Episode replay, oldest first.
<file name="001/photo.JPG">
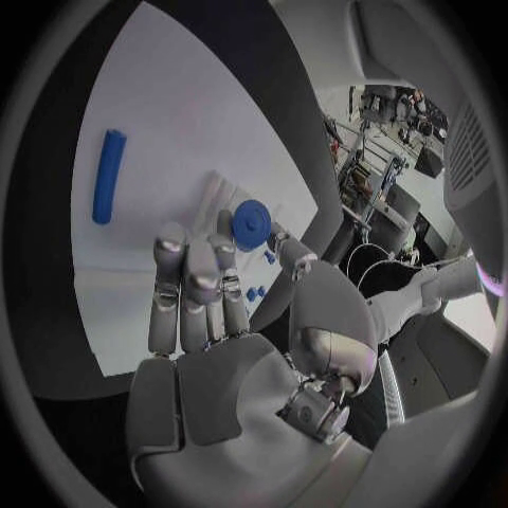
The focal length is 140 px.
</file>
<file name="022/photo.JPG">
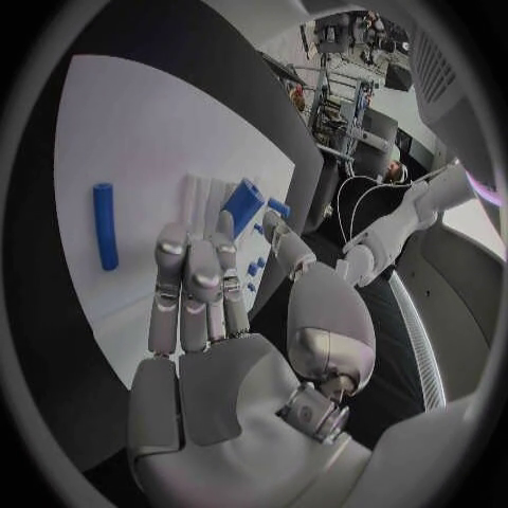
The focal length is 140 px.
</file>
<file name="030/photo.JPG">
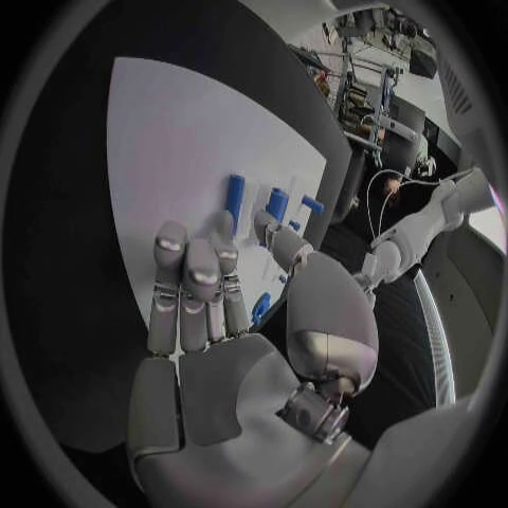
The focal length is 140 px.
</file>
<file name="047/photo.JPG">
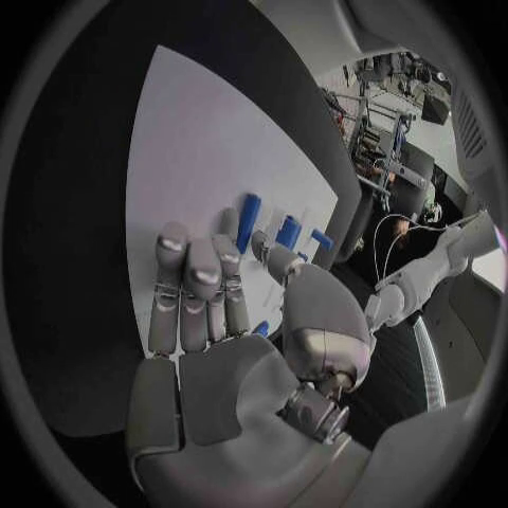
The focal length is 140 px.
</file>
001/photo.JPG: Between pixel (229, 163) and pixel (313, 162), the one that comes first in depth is pixel (229, 163).
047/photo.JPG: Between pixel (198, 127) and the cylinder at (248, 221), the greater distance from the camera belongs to the cylinder at (248, 221).
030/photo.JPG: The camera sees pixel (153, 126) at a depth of 6.5 centimetres.
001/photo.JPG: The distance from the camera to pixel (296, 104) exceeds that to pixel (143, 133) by 6.0 centimetres.
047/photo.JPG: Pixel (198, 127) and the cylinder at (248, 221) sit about 7.8 centimetres from each other.
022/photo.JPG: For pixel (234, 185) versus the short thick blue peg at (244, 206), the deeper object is pixel (234, 185).
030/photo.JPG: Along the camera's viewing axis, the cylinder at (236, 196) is 13.0 centimetres out.
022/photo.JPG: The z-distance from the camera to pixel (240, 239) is 23.1 centimetres.
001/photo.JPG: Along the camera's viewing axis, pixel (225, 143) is 11.2 centimetres out.
